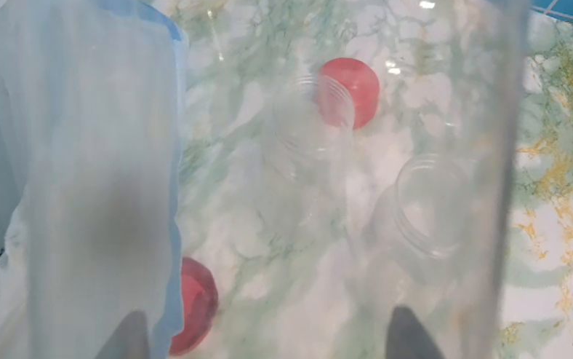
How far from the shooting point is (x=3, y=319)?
126mm

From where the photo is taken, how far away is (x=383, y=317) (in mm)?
306

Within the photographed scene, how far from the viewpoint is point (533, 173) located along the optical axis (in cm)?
50.6

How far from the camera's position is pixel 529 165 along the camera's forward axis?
0.51 m

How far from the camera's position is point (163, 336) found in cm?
22.8

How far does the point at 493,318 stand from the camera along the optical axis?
1.387 ft
